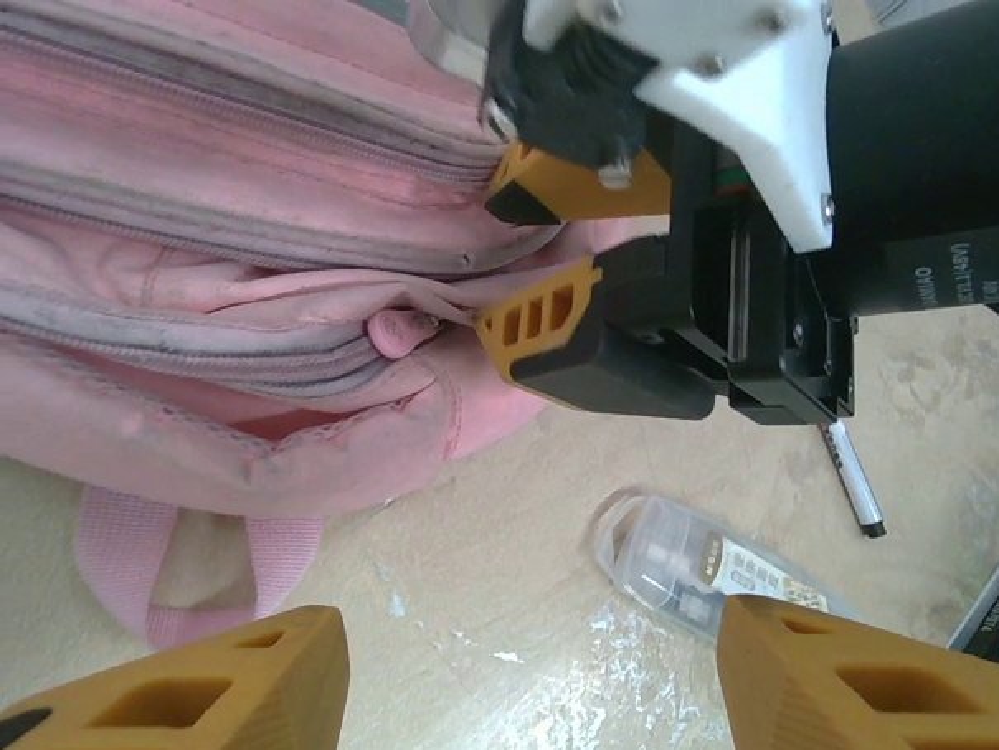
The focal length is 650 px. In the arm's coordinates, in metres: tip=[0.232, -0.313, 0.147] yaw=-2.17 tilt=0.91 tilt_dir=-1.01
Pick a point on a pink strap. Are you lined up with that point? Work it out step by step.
Pink strap: at (123, 529)
Going straight down, the gripper lands at: (340, 633)
Gap right in the image ~ -0.065 m
Gap up in the image ~ 0.027 m
Image right, in the arm's axes = (cos(yaw), sin(yaw)) = (cos(-2.17), sin(-2.17)) = (-0.564, -0.826)
Image up, in the arm's axes = (-sin(yaw), cos(yaw)) = (0.826, -0.564)
Move = gap right * image right + gap up * image up = -0.065 * (-0.564, -0.826) + 0.027 * (0.826, -0.564) = (0.059, 0.038) m
Goal = tip + move = (0.232, -0.313) + (0.059, 0.038) = (0.291, -0.275) m
Length of the move = sqrt(0.059**2 + 0.038**2) = 0.070 m
Lined up (within 0.02 m)? 0.070 >= 0.02, so no
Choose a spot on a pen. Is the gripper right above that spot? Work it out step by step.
Pen: at (838, 438)
Going straight down, the gripper lands at: (340, 633)
Gap right in the image ~ 0.242 m
Gap up in the image ~ 0.095 m
Image right, in the arm's axes = (cos(yaw), sin(yaw)) = (cos(-2.17), sin(-2.17)) = (-0.564, -0.826)
Image up, in the arm's axes = (-sin(yaw), cos(yaw)) = (0.826, -0.564)
Move = gap right * image right + gap up * image up = 0.242 * (-0.564, -0.826) + 0.095 * (0.826, -0.564) = (-0.058, -0.253) m
Goal = tip + move = (0.232, -0.313) + (-0.058, -0.253) = (0.174, -0.566) m
Length of the move = sqrt((-0.058)**2 + (-0.253)**2) = 0.260 m
Lined up (within 0.02 m)? 0.260 >= 0.02, so no
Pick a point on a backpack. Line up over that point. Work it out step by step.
Backpack: at (255, 251)
Going straight down, the gripper lands at: (340, 633)
Gap right in the image ~ -0.045 m
Gap up in the image ~ 0.095 m
Image right, in the arm's axes = (cos(yaw), sin(yaw)) = (cos(-2.17), sin(-2.17)) = (-0.564, -0.826)
Image up, in the arm's axes = (-sin(yaw), cos(yaw)) = (0.826, -0.564)
Move = gap right * image right + gap up * image up = -0.045 * (-0.564, -0.826) + 0.095 * (0.826, -0.564) = (0.104, -0.016) m
Goal = tip + move = (0.232, -0.313) + (0.104, -0.016) = (0.336, -0.329) m
Length of the move = sqrt(0.104**2 + (-0.016)**2) = 0.105 m
Lined up before the move (within 0.02 m)? 0.105 >= 0.02, so no
